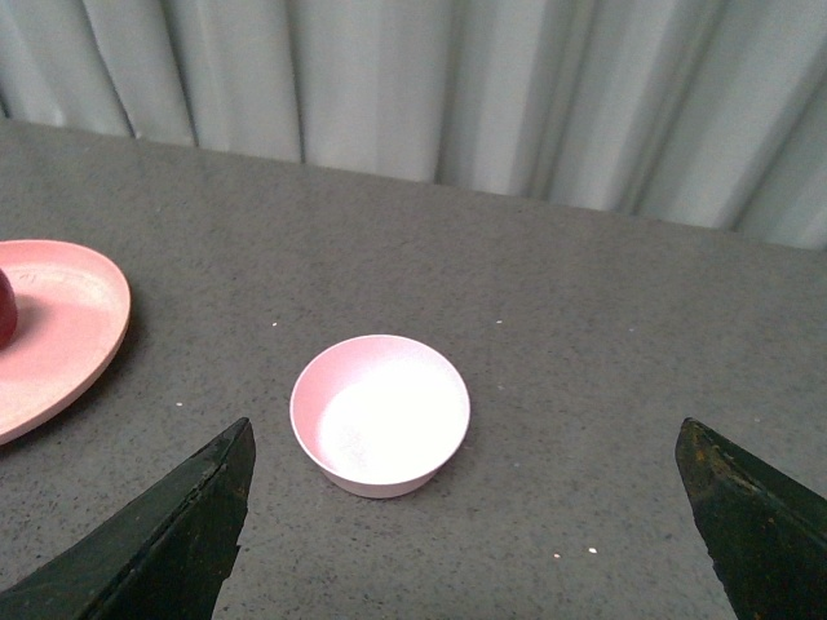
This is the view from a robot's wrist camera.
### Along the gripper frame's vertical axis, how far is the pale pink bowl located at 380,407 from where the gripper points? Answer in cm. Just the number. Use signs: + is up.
-19.0

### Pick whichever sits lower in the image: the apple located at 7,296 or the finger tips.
the finger tips

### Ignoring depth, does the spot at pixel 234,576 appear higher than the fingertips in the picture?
no

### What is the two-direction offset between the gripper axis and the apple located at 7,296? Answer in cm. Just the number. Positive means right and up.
-32.9, -11.7

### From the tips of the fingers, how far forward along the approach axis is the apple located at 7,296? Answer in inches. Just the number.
10.9

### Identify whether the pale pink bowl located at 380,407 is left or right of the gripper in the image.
left

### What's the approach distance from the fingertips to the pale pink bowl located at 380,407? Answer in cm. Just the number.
23.3

